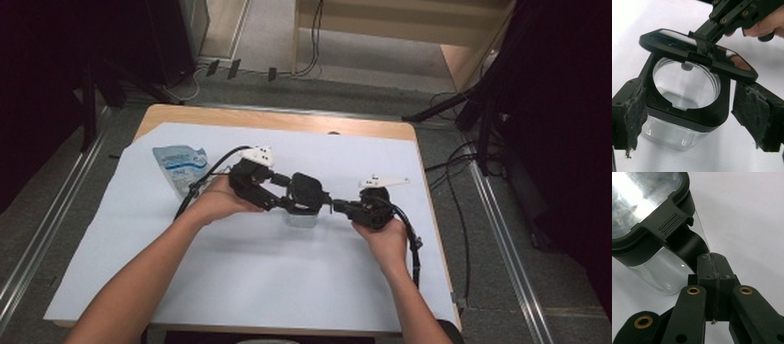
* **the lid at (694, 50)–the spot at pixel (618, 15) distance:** 23.7 centimetres.
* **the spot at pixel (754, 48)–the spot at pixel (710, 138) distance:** 22.0 centimetres.
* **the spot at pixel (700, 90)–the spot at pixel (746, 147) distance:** 9.3 centimetres.
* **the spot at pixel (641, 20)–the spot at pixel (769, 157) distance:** 30.0 centimetres.
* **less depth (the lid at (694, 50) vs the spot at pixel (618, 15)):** The lid at (694, 50).
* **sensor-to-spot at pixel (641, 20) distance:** 28.6 centimetres.
